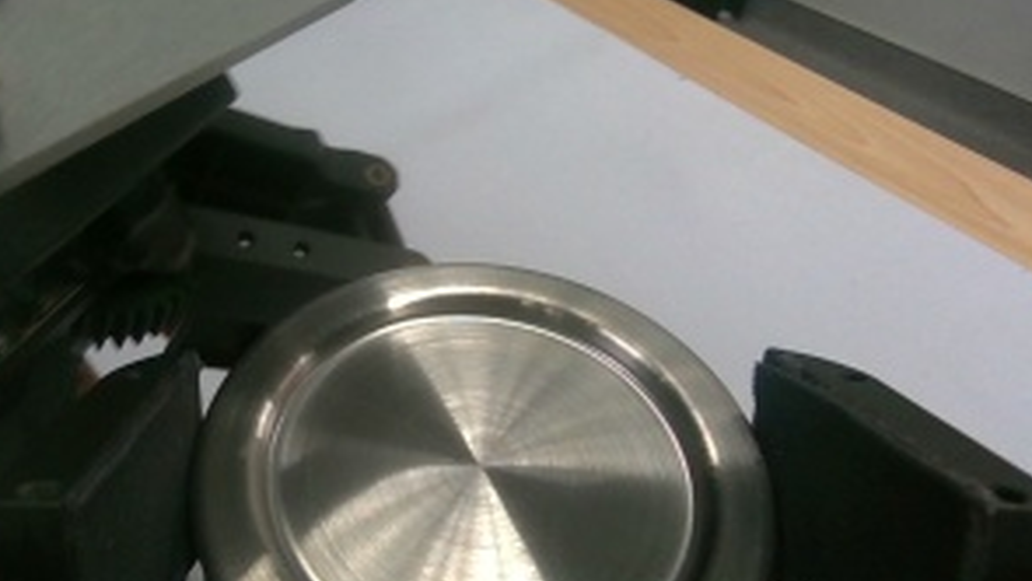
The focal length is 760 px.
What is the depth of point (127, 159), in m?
0.09
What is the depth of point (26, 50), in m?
0.07
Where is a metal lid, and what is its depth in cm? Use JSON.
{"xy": [484, 495], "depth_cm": 8.4}
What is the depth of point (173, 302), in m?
0.13
